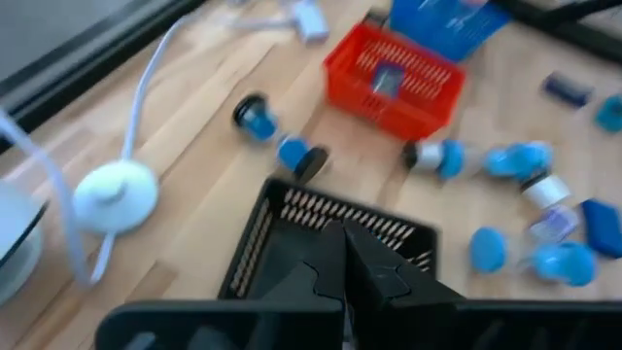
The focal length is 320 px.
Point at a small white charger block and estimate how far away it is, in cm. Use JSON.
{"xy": [312, 24], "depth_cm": 45.1}
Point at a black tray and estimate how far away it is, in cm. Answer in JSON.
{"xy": [294, 209], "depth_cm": 28.7}
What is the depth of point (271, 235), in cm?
29.5
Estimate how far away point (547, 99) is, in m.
0.481
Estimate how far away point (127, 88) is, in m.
0.357
